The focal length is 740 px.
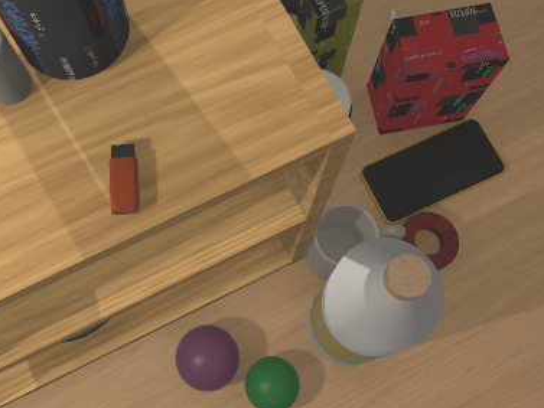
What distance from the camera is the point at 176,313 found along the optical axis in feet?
2.607

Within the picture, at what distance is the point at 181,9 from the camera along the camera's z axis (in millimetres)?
461

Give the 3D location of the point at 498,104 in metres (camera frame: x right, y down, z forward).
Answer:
(0.269, -0.120, 0.890)

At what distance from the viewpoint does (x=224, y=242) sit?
0.620 meters

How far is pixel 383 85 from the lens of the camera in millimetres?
816

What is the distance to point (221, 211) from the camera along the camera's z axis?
627 mm

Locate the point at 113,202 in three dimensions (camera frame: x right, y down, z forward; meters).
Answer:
(-0.091, -0.001, 0.417)

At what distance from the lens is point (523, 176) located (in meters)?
0.868

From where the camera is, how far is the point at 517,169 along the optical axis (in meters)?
0.870

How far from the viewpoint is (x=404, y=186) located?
85.0 cm

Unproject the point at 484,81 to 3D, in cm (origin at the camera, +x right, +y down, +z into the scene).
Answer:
(21.9, -12.8, 77.1)

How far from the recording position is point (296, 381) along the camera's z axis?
2.479 ft
